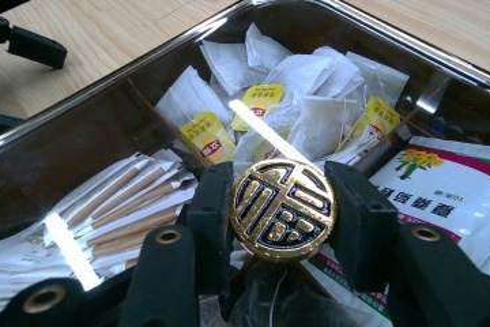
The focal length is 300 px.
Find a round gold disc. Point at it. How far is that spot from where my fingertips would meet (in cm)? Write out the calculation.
Where the fingertips would meet: pixel (275, 186), depth ≈ 11.2 cm
Round gold disc: pixel (282, 209), depth ≈ 8.9 cm
Ahead = object depth - fingertip depth = 8.9 - 11.2 = -2.3 cm
Right of the fingertips ≈ 0.0 cm
Down from the fingertips ≈ 0.5 cm
Total distance = √(ahead² + right² + down²) = √((-2.3)² + 0.0² + 0.5²) = 2.4 cm
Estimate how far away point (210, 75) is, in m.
0.188
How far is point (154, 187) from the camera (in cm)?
15.6
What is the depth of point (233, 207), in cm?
9.0
